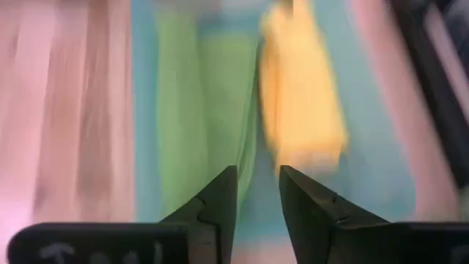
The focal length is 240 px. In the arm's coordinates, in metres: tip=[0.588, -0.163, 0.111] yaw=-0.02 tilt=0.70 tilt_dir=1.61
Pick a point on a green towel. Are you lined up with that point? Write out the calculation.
Green towel: pixel (201, 110)
Where the gripper would land, going straight down: (250, 195)
Gap right in the picture ≈ -0.047 m
Gap up in the picture ≈ 0.081 m
Picture right, in the arm's axes = (cos(yaw), sin(yaw)) = (cos(-0.02), sin(-0.02)) = (1.000, -0.020)
Picture up, in the arm's axes = (-sin(yaw), cos(yaw)) = (0.020, 1.000)
Move = gap right * picture right + gap up * picture up = -0.047 * (1.000, -0.020) + 0.081 * (0.020, 1.000) = (-0.045, 0.082) m
New position = tip + move = (0.588, -0.163) + (-0.045, 0.082) = (0.543, -0.081) m
Length of the move = sqrt((-0.045)^2 + 0.082^2) = 0.094 m
Lined up (within 0.02 m)? 0.094 >= 0.02, so no
